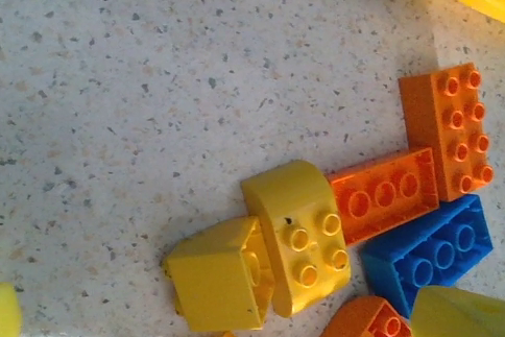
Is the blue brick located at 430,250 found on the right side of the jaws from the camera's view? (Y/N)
Y.

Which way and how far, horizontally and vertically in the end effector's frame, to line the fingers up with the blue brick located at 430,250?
Right 10.1cm and down 5.3cm.

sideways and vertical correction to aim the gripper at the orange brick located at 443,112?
Right 10.9cm and up 0.4cm.

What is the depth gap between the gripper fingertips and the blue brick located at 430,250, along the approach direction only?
8.3cm.

